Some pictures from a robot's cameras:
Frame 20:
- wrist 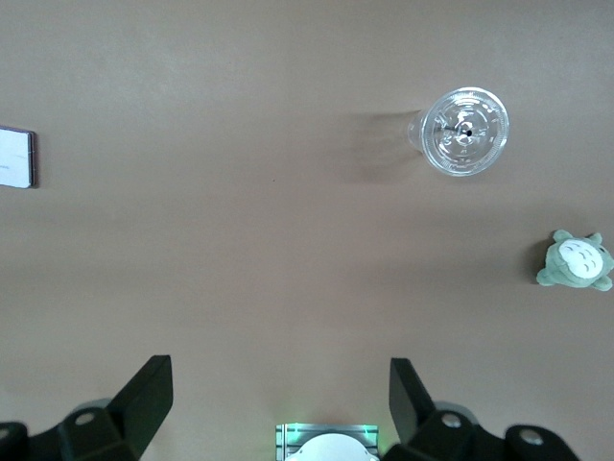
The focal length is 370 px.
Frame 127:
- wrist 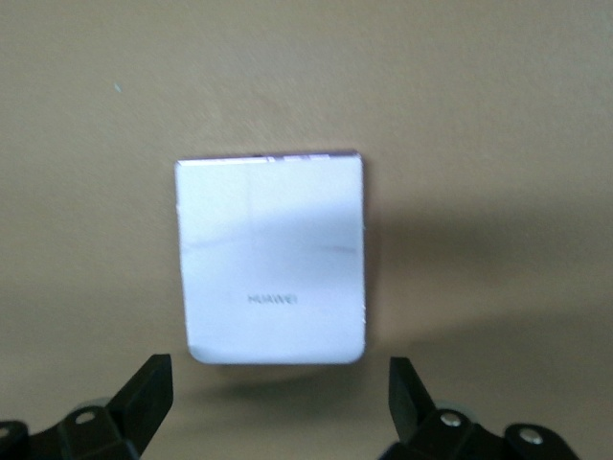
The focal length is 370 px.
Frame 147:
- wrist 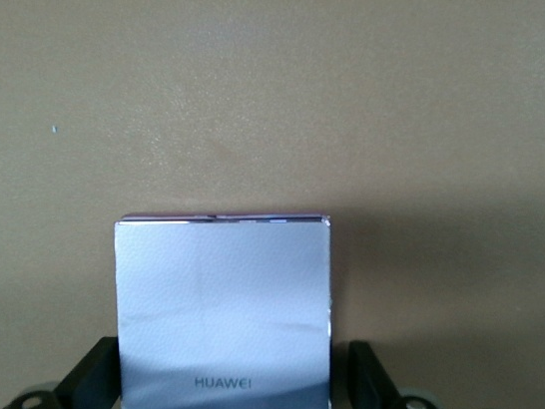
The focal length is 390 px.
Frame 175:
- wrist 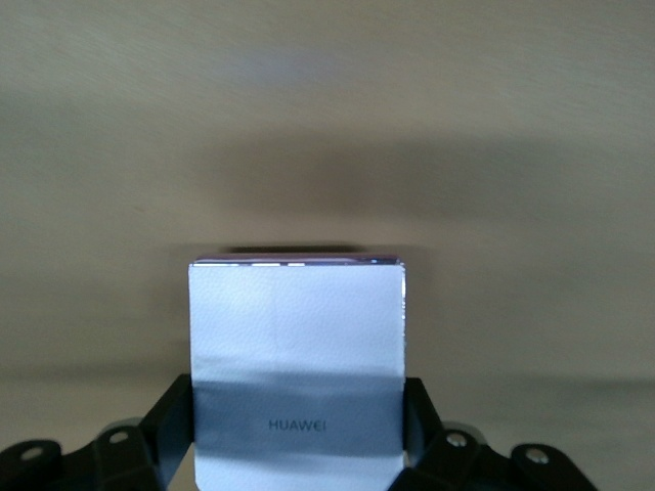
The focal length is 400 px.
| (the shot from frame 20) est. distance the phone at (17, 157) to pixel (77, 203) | 10 centimetres |
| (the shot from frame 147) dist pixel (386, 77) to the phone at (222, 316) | 10 centimetres |
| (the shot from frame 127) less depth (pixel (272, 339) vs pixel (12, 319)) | Pixel (272, 339) |
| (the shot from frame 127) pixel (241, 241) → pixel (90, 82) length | 10 centimetres |
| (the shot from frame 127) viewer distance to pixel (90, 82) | 16 centimetres |
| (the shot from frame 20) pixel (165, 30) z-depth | 52 centimetres |
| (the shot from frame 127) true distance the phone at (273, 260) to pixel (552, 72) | 13 centimetres |
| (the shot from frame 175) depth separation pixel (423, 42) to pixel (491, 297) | 3 centimetres |
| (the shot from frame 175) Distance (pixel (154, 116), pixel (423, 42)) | 10 centimetres |
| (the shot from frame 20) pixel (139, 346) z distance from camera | 66 centimetres |
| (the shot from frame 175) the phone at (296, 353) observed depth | 13 centimetres |
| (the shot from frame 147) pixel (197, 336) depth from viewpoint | 13 centimetres |
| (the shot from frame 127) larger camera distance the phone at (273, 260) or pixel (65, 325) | Pixel (65, 325) |
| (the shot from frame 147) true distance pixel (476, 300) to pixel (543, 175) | 5 centimetres |
